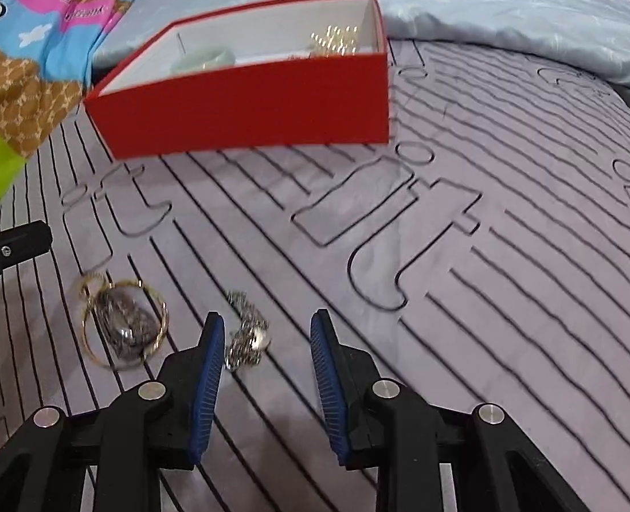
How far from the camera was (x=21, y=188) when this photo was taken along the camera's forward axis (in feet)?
0.879

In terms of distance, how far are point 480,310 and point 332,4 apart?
0.315m

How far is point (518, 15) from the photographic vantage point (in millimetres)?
300

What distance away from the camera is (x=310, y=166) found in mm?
223

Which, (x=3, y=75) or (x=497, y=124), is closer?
(x=497, y=124)

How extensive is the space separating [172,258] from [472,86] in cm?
27.3

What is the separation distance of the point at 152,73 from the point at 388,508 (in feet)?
1.251

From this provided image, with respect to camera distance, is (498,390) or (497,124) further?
(497,124)

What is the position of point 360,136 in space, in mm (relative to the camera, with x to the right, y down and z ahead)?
(31, -78, 225)

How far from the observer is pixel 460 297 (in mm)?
161

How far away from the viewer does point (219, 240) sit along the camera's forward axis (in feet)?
0.655

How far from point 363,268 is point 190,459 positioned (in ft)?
0.429

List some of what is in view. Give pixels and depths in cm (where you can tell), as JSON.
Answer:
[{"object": "striped bed sheet", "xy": [522, 309], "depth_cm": 15.2}, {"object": "dark pendant", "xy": [128, 323], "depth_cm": 16.3}, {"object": "silver chain", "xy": [247, 332]}]

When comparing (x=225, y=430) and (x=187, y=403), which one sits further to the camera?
(x=225, y=430)

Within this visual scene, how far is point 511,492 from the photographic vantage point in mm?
50

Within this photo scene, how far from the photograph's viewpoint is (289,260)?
18.7 cm

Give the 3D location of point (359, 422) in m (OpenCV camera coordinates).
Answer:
(0.011, 0.037, 0.073)

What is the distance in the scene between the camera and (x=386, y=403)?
76 mm
